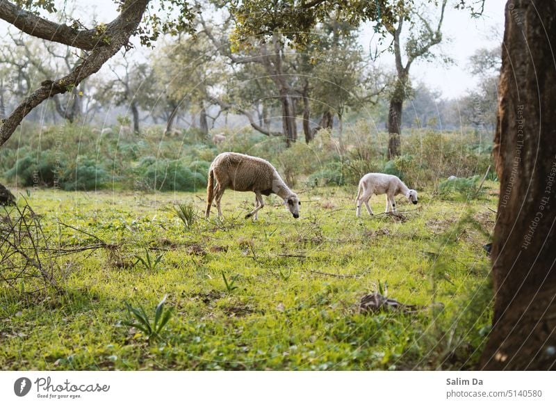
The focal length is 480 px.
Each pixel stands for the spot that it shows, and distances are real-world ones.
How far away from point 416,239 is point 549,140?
151 inches

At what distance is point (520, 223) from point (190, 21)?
6371 millimetres

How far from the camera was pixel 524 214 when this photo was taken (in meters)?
4.21

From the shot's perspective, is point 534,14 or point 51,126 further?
point 51,126

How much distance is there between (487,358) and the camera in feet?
13.3

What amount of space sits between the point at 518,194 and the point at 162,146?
22.6 m

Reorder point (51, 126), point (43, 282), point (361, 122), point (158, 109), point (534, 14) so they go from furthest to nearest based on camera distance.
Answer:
point (158, 109), point (51, 126), point (361, 122), point (43, 282), point (534, 14)

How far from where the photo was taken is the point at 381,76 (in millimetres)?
15336

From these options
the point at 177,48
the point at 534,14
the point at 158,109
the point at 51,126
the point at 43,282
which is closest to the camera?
the point at 534,14

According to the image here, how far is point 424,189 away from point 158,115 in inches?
1952

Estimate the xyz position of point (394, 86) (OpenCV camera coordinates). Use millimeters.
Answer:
(3000, -2982, 12273)

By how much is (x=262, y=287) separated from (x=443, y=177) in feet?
30.2

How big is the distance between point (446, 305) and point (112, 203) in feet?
35.8

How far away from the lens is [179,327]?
4.96m

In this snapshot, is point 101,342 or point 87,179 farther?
point 87,179

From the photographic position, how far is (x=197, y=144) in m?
27.3

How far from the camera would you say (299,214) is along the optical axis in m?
10.6

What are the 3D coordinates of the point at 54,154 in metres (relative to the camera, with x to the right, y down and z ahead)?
(-9.13, -1.97, 19.45)

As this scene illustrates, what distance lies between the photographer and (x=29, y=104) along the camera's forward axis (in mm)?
6207

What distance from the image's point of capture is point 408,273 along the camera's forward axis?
6.14 m

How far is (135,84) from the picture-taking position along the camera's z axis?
43188mm

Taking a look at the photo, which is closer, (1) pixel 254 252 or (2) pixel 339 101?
(1) pixel 254 252

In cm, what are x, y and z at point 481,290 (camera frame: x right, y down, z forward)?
(199, 86, 464)
